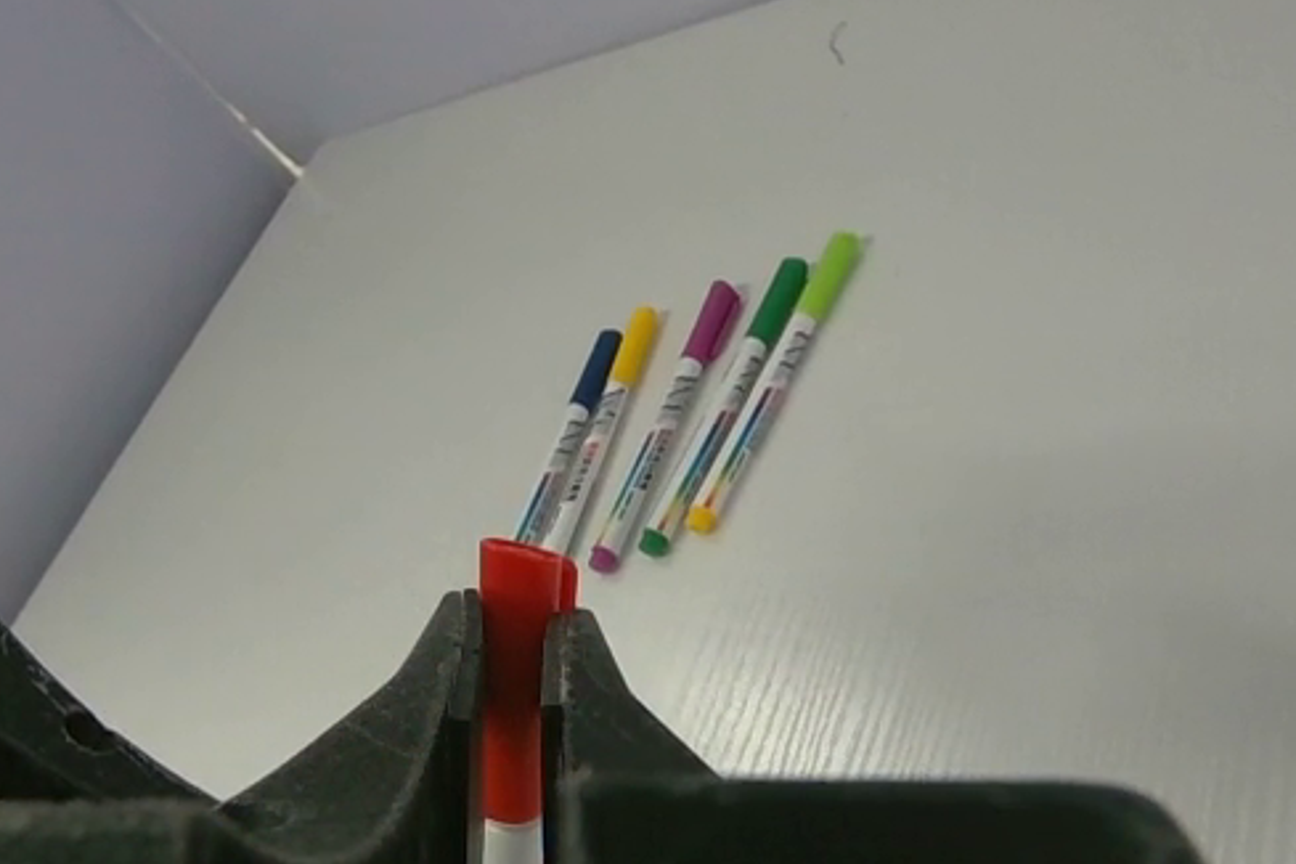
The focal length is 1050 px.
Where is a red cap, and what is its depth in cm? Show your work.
Pixel: (531, 581)
Endpoints: (528, 547), (528, 820)
Size in the image = 820 - 547 = 273 px
Physical size ~ 4.0 cm
Depth = focal length * physical size / size in the image = 1050 * 4.0 / 273 = 15.4 cm
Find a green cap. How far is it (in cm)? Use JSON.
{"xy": [844, 250], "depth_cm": 42.3}
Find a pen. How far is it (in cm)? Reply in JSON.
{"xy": [719, 311], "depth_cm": 44.4}
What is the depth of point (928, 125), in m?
0.445
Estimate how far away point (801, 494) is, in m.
0.377
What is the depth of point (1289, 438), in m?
0.289
